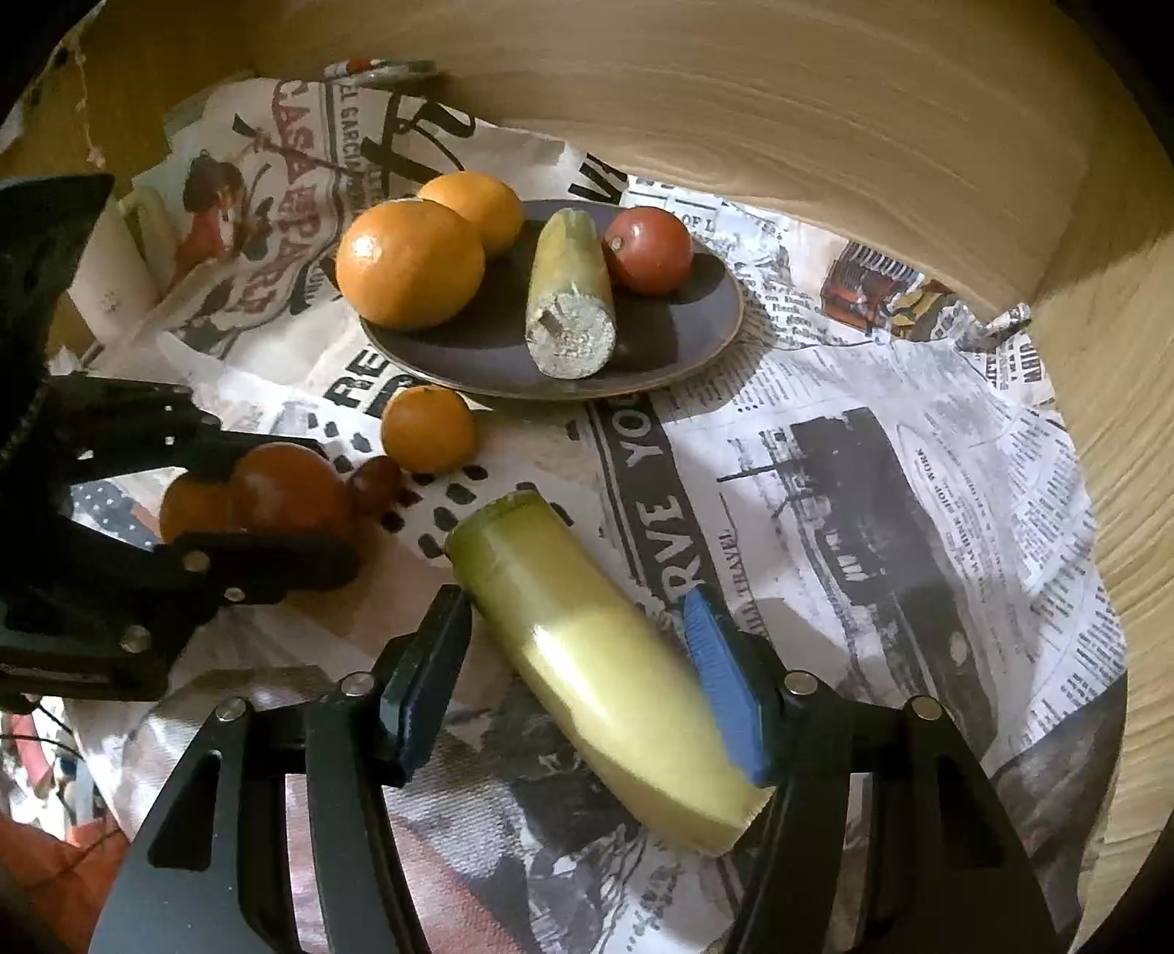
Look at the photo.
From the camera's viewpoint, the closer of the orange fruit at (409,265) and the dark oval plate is the orange fruit.
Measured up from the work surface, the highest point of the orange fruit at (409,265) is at 7cm.
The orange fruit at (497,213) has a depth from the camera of 20cm.
